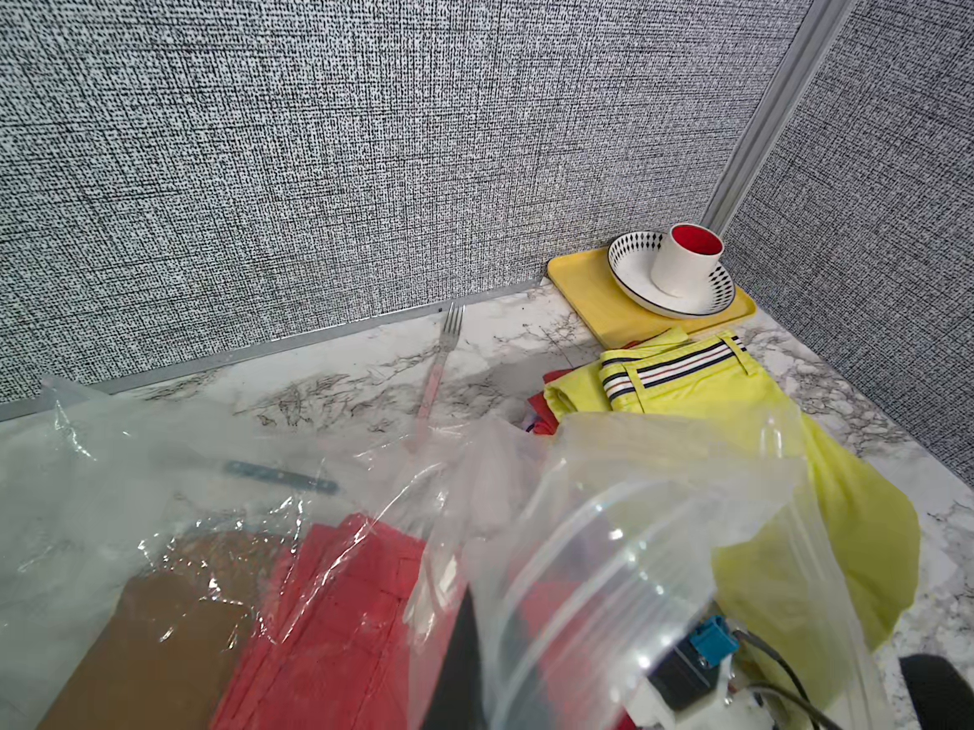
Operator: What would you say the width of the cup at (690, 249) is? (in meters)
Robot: I'd say 0.082 m.
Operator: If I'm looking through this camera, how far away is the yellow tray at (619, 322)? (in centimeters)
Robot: Close to 61.8 cm.
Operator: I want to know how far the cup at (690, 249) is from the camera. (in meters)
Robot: Somewhere near 0.663 m.
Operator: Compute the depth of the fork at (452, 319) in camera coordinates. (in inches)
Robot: I'd estimate 23.3 in.
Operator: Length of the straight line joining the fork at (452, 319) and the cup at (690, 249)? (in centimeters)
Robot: Roughly 39.4 cm.
